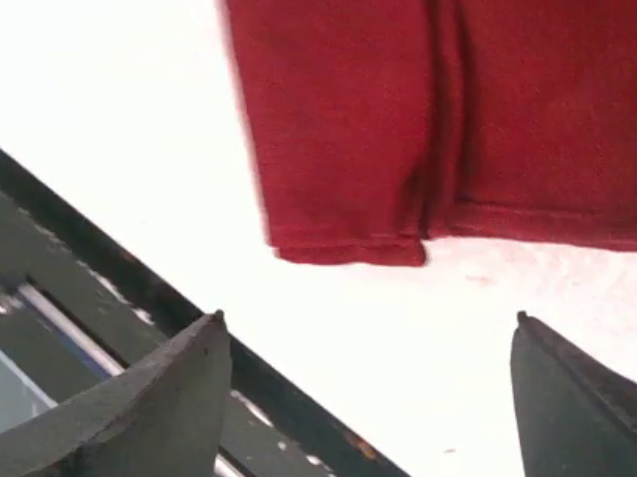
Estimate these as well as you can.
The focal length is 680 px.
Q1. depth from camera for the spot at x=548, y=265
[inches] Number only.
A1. 8.0

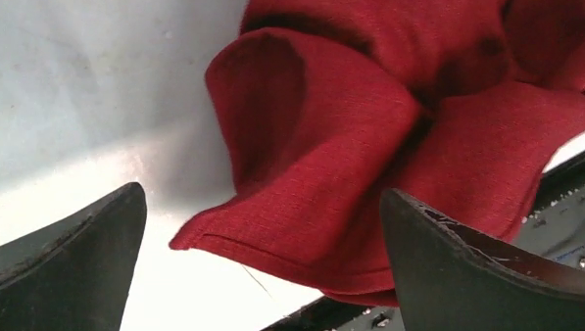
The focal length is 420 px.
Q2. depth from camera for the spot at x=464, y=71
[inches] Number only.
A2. 8.7

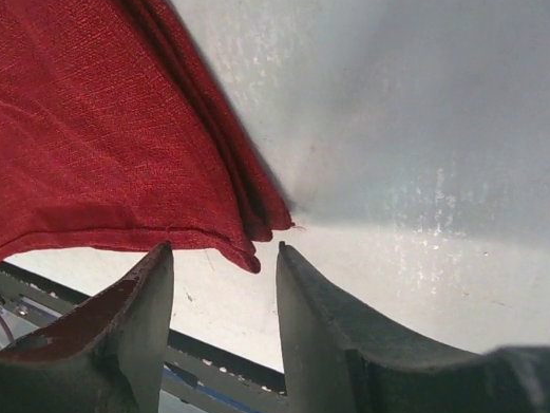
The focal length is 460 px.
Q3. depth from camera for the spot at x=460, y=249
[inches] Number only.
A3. 5.3

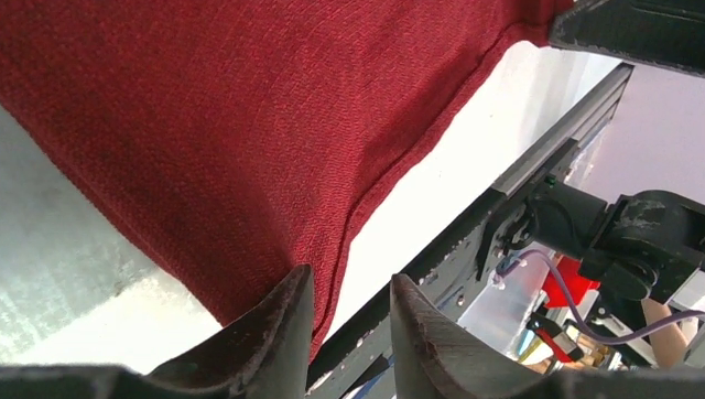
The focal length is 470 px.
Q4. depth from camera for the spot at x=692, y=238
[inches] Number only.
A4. 14.8

